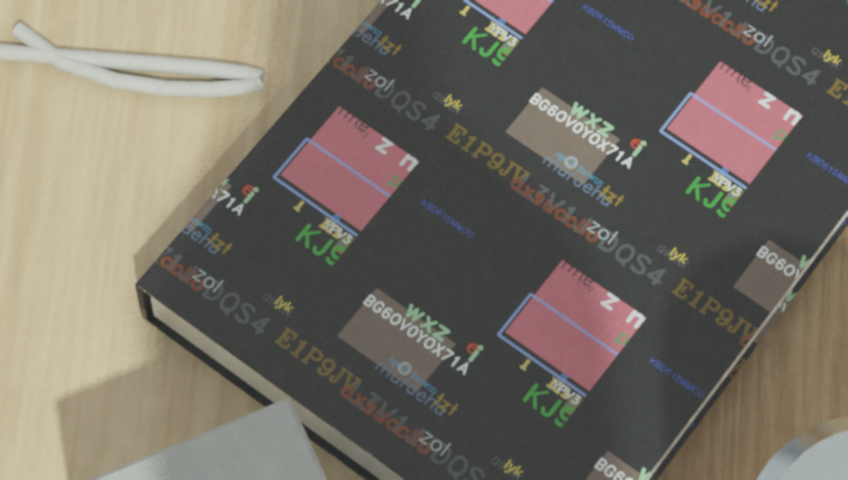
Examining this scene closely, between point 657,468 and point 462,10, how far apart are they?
0.12 metres

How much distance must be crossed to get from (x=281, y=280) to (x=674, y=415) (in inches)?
3.86

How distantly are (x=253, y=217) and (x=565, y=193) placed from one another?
0.07m

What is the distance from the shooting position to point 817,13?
655mm

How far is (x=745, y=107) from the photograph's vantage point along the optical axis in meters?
0.64

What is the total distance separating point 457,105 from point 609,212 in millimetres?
46

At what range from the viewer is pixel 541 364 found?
2.020 ft

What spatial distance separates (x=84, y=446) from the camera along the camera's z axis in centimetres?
62.8

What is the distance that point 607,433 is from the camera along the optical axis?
23.99 inches

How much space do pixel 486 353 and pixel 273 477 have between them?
74mm

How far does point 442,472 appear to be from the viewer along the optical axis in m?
0.60

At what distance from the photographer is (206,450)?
0.57 metres

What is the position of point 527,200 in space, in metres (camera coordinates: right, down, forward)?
(0.025, -0.010, 0.633)

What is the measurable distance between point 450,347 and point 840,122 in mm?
113

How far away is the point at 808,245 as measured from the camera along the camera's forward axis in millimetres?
630

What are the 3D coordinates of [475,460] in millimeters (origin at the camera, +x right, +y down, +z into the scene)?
(12, 51, 606)

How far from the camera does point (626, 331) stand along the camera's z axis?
620 mm

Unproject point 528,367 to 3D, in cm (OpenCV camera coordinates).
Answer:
(2.5, 3.0, 61.5)
